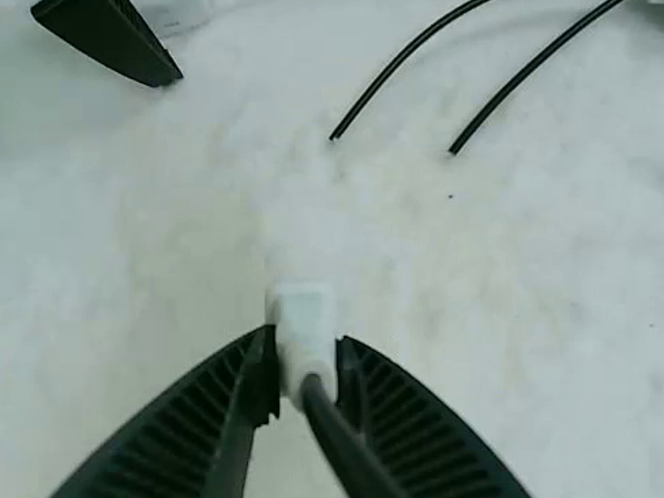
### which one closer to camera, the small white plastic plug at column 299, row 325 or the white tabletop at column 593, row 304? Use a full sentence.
Comparing how far the small white plastic plug at column 299, row 325 and the white tabletop at column 593, row 304 are from the camera, the nearer is the small white plastic plug.

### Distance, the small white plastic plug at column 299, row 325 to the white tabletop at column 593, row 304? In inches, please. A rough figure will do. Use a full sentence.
The small white plastic plug at column 299, row 325 and the white tabletop at column 593, row 304 are 4 inches apart.

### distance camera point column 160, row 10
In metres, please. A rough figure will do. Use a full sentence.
Looking through the camera, point column 160, row 10 is about 0.26 metres away.

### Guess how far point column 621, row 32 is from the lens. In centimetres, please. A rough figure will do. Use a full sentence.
Looking through the camera, point column 621, row 32 is about 23 centimetres away.

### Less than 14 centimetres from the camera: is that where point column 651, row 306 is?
No.

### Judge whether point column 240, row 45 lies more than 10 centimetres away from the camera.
Yes.

